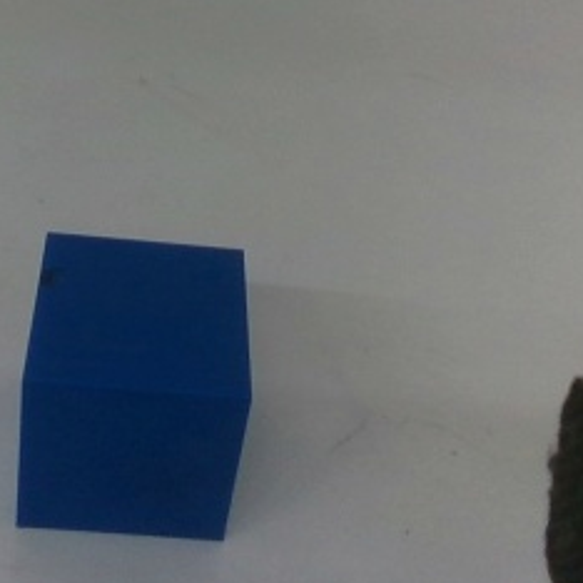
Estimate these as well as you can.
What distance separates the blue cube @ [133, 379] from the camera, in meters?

approx. 0.240 meters

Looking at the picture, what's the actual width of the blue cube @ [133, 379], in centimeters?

approx. 4.8 centimeters

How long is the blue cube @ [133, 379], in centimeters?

approx. 6.9 centimeters

